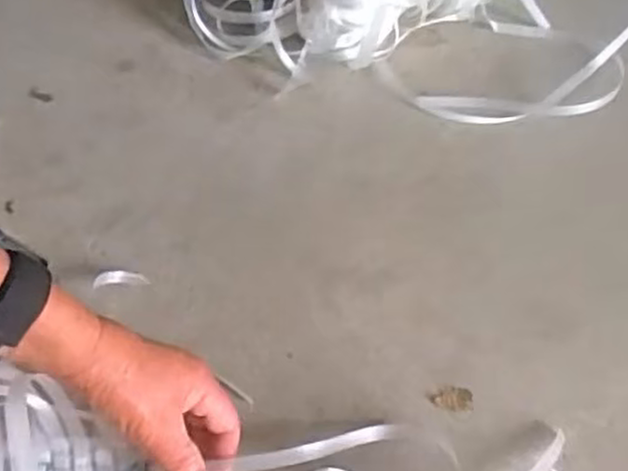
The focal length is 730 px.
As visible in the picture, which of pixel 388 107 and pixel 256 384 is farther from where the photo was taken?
pixel 388 107

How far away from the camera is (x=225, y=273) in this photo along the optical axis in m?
0.585

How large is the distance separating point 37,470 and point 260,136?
1.142 feet

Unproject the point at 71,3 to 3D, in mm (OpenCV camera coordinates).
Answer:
(-266, -253, 809)

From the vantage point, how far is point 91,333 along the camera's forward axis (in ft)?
1.323

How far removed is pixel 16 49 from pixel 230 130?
25.3 centimetres

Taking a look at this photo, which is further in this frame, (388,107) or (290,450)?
(388,107)

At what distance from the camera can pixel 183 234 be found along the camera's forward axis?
0.608 m

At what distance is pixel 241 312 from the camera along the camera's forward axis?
562 mm

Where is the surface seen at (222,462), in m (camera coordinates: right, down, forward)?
(-0.058, 0.144, 0.460)

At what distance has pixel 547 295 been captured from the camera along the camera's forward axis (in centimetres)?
59.1

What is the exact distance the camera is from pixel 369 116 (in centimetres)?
70.4

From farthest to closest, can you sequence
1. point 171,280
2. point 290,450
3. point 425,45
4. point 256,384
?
point 425,45
point 171,280
point 256,384
point 290,450

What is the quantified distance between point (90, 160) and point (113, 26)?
0.195 m

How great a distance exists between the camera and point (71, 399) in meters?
0.454

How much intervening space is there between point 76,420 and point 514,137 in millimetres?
463

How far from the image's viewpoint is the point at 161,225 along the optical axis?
0.614 metres

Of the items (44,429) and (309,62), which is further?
(309,62)

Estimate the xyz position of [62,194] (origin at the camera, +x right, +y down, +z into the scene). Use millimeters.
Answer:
(-222, -35, 644)

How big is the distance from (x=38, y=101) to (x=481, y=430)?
51.1 centimetres

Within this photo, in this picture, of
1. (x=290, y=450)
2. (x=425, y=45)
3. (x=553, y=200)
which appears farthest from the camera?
(x=425, y=45)

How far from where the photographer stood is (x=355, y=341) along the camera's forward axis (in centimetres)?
55.4

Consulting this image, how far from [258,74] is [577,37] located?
0.352 metres
